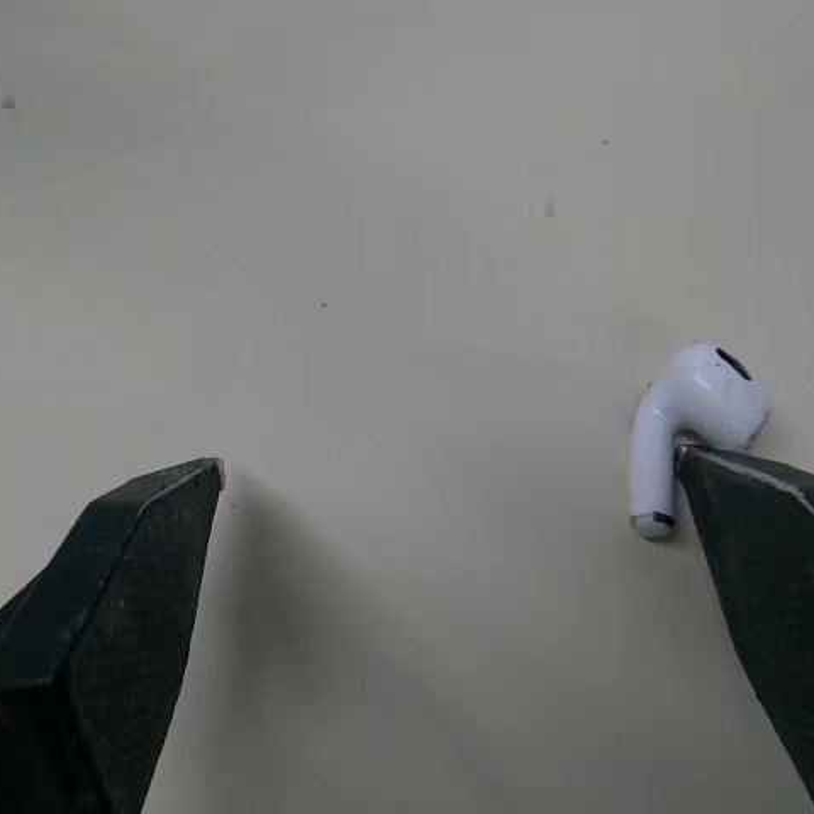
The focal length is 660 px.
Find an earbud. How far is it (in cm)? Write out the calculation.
Location: (684, 426)
Opposite edges: (629, 489), (743, 368)
Apparent size = sqrt((743 - 629)^2 + (489 - 368)^2) = 166 px
Physical size ≈ 2.5 cm
Distance from the camera = focal length * physical size / apparent size = 660 * 2.5 / 166 = 9.9 cm
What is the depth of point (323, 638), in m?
0.098
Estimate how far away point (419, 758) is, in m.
0.090
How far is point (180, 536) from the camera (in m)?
0.083
